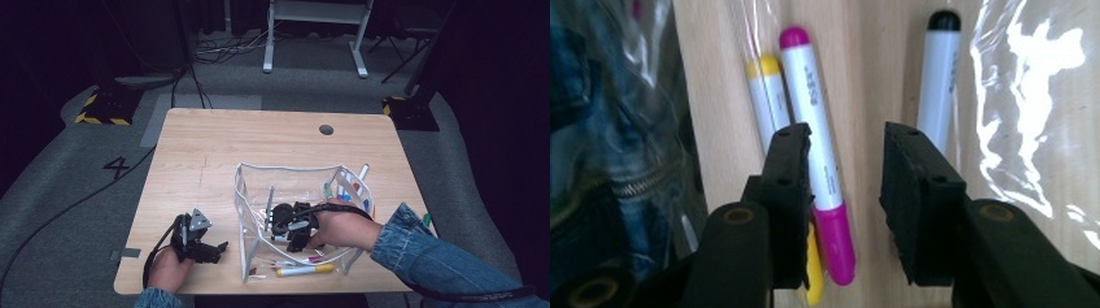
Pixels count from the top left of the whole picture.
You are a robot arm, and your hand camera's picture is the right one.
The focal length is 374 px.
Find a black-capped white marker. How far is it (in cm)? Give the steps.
Position in the image: (938, 82)
Edge pixels: (922, 78), (954, 82)
Apparent span = √((954 - 922)² + (82 - 78)²) = 32 px
Real span ≈ 1.4 cm
Depth = focal length × real span / apparent span = 374 × 1.4 / 32 = 16.4 cm
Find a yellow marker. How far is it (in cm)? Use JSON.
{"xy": [765, 101], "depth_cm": 17.9}
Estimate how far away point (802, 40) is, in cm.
17.2
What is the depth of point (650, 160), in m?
0.219
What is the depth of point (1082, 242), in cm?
19.7
